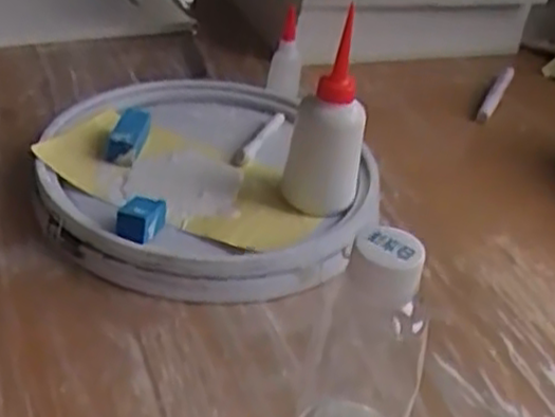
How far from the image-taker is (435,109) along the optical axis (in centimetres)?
87.8

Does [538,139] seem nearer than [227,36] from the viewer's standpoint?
Yes

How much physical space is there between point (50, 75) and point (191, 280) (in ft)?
1.334

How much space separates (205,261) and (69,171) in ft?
0.532

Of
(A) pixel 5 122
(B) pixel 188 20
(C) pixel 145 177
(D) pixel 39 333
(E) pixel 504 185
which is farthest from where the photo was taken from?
(B) pixel 188 20

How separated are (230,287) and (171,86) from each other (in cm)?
30.6

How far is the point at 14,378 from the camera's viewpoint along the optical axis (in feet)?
1.623

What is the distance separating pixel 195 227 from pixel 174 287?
2.29 inches

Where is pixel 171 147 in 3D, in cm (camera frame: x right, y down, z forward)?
(-10.1, -5.8, 73.8)

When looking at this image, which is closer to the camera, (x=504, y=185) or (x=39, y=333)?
(x=39, y=333)

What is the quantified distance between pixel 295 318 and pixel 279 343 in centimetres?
2.8

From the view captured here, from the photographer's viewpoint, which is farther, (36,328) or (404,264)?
(36,328)

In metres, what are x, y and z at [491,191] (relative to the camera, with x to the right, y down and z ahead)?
(0.226, -0.019, 0.833)

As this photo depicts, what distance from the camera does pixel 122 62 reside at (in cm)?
89.6

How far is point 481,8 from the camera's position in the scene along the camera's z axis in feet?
3.183

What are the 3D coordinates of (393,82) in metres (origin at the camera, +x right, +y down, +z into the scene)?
(0.133, -0.145, 0.897)

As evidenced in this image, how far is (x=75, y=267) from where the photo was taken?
23.19 inches

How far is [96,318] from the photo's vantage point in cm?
55.4

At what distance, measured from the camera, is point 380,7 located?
95.2 centimetres

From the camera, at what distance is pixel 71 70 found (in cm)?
85.9

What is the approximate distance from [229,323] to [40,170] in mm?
207

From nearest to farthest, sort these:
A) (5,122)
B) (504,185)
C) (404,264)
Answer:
(404,264) < (5,122) < (504,185)

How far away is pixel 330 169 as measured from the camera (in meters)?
0.651
